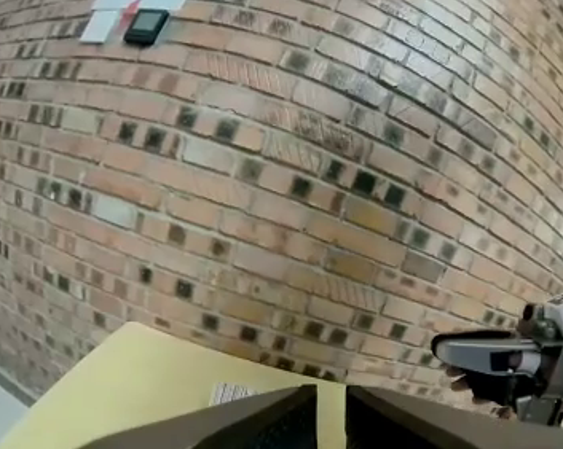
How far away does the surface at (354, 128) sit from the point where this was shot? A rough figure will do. about 48 cm
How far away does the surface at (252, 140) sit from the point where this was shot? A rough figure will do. about 50 cm
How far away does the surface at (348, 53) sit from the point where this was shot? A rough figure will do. about 47 cm
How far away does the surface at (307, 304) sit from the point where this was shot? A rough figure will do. about 53 cm
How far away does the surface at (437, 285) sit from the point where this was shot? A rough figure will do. about 50 cm
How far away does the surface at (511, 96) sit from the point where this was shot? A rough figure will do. about 44 cm
